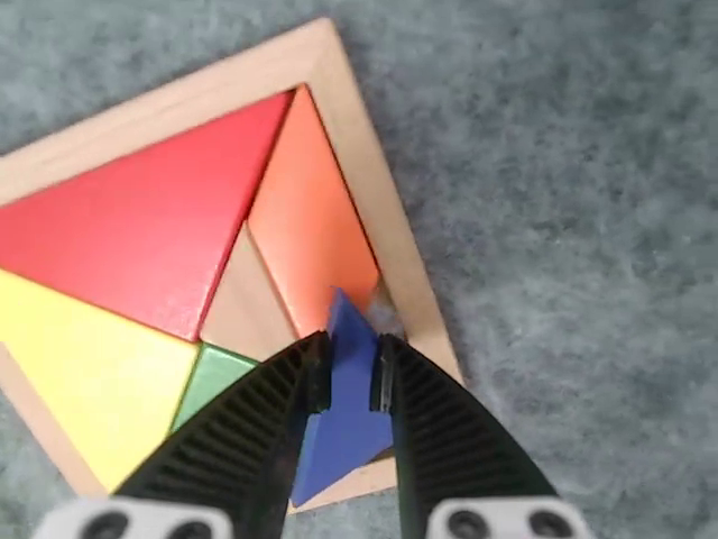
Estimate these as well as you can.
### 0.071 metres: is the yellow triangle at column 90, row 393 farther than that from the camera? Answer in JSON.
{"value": true}

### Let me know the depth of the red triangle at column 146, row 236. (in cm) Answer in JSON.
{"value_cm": 12.1}

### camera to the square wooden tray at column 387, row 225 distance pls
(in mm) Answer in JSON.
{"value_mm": 117}

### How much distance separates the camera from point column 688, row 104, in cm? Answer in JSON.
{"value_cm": 11.4}

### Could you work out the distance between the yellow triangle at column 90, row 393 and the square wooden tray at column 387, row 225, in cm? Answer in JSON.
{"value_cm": 9.3}

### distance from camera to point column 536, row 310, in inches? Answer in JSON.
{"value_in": 5.2}

